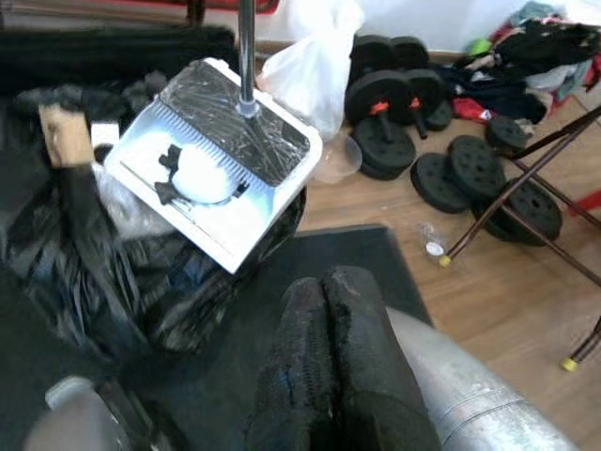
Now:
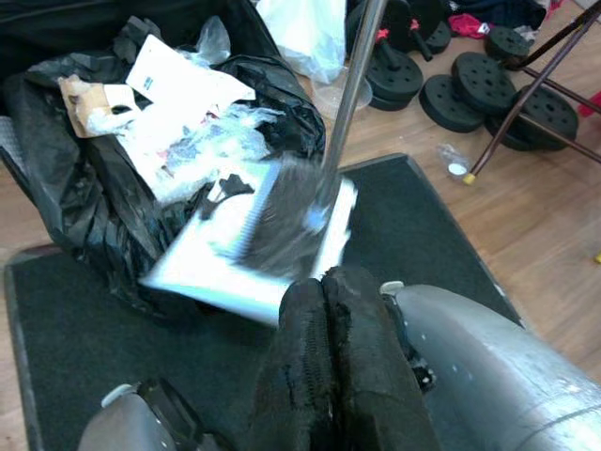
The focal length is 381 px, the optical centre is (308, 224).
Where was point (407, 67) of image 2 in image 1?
[401, 141]
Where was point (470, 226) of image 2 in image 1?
[437, 310]
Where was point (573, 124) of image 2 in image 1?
[556, 223]
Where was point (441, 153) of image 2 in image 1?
[421, 231]
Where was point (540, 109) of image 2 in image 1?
[525, 203]
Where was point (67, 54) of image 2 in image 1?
[59, 86]
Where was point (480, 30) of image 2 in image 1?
[482, 116]
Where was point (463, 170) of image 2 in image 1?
[440, 251]
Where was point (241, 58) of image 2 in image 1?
hidden
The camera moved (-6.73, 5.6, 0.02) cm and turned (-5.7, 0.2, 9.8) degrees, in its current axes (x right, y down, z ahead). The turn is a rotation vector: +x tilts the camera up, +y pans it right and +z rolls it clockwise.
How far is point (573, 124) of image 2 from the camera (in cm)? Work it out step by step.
In image 1: (556, 223)
Lens distortion: small
Corrected for the turn = (556, 223) rotated by (5.7, -0.2, -9.8) degrees = (550, 143)
Shift in x = 550 - 573 = -23 px
Pixels from centre = 550 - 308 = 242 px
Depth = (focal length · move right - pixels from centre · move ahead) / shift = (381 · (-6.73) - 242 · 0.02) / (-23) = (-2564.13 - 4.84) / (-23) = -2568.97 / (-23) = 111.7 cm
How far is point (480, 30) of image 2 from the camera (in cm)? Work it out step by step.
In image 1: (482, 116)
Lens distortion: small
Corrected for the turn = (482, 116) rotated by (5.7, -0.2, -9.8) degrees = (462, 45)
Shift in x = 462 - 480 = -18 px
Pixels from centre = 462 - 308 = 154 px
Depth = (focal length · move right - pixels from centre · move ahead) / shift = (381 · (-6.73) - 154 · 0.02) / (-18) = (-2564.13 - 3.08) / (-18) = -2567.21 / (-18) = 142.6 cm
